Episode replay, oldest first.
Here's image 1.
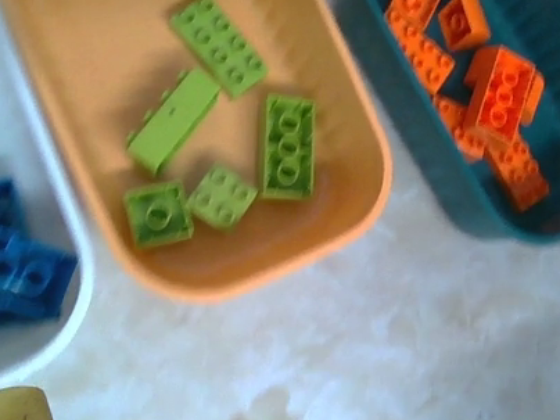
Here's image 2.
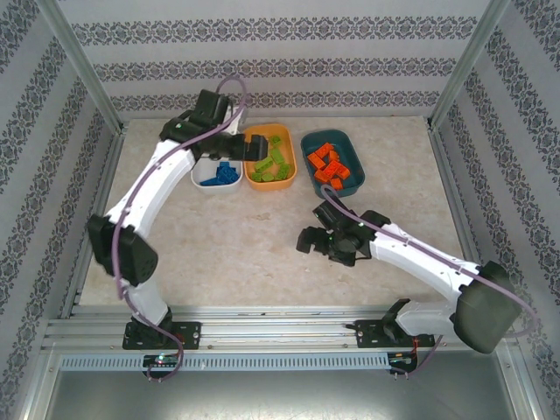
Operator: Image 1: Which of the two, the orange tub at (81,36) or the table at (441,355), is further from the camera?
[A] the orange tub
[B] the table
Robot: [B]
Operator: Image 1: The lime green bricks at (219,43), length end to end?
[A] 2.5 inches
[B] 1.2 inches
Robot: [A]
